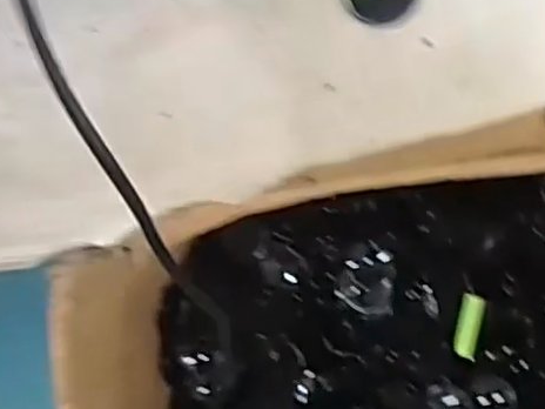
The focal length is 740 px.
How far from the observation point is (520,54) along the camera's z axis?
34.3 cm

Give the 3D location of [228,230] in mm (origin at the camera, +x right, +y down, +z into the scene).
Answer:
(-33, 20, 571)

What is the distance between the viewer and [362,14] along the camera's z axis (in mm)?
354

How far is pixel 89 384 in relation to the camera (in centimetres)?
44.3

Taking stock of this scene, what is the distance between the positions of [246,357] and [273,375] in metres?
0.03

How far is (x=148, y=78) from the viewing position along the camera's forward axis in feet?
1.26

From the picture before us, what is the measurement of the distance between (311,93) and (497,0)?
0.10m

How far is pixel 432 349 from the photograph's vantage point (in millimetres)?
592

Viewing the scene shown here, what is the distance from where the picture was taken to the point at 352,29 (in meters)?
0.36

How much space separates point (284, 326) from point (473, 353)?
15.3cm

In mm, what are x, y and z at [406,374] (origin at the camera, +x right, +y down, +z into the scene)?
(107, 134, 588)

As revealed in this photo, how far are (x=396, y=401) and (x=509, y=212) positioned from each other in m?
0.17

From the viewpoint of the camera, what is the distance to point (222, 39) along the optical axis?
0.37 meters

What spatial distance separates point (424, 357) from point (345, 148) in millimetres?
284

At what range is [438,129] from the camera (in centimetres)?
36.0

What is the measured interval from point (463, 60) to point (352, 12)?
2.30 inches

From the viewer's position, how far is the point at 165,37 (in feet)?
1.24

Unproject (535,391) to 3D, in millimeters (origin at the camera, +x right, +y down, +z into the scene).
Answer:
(208, 148, 578)
